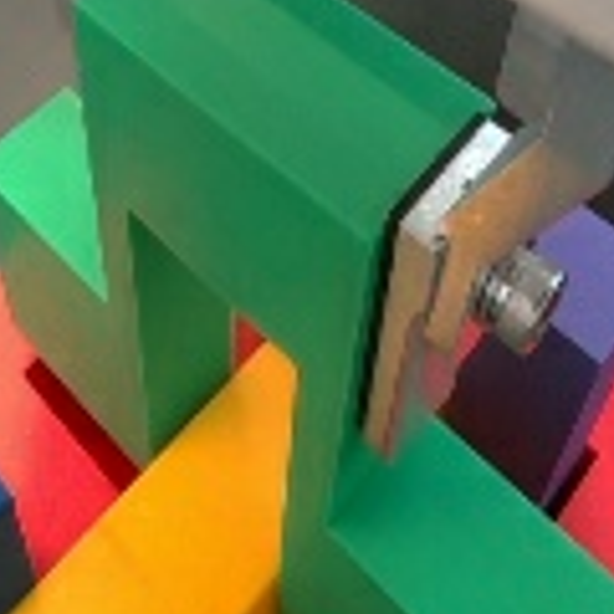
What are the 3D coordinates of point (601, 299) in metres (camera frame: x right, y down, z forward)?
(0.065, -0.001, 0.187)

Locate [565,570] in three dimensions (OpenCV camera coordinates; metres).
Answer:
(0.047, 0.037, 0.150)

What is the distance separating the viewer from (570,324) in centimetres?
18.3

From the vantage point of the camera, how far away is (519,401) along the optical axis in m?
0.20

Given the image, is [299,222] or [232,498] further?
[232,498]

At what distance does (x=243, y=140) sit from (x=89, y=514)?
0.391 feet

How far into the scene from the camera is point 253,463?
7.43 inches

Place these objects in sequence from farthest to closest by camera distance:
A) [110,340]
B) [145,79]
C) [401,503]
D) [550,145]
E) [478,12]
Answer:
[478,12] → [110,340] → [401,503] → [145,79] → [550,145]

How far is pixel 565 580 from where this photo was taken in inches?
5.85

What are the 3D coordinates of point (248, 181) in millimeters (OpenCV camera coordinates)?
(-9, -14, 122)

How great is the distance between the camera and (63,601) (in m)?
0.17

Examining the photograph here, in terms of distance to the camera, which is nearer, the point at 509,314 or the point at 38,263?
the point at 509,314

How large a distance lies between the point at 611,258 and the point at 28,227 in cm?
13.6

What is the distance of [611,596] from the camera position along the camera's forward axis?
0.485ft

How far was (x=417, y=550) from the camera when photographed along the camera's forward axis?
150 millimetres

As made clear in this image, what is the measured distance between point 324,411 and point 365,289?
0.084 feet

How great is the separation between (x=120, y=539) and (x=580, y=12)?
13.1 centimetres

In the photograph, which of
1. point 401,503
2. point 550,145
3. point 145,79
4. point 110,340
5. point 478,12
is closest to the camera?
point 550,145

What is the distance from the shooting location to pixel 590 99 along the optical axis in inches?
3.79

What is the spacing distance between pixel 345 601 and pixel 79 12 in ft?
0.32

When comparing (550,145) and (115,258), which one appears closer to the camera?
(550,145)

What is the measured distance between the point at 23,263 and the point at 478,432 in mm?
123

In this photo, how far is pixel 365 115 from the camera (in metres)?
0.12
